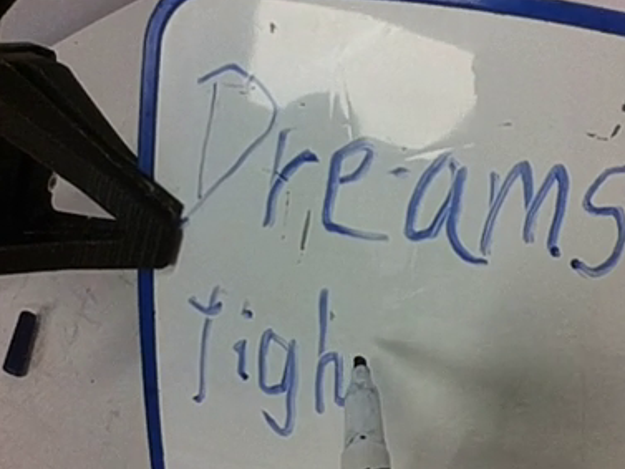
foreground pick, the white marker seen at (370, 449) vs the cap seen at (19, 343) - The white marker.
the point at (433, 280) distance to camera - 14.3 centimeters.
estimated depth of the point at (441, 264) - 14.2 centimeters.
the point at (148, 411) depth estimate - 18.9 centimeters.
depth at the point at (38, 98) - 15.9 centimeters.
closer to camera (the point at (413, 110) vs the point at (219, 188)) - The point at (413, 110).
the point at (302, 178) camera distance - 14.9 centimeters.
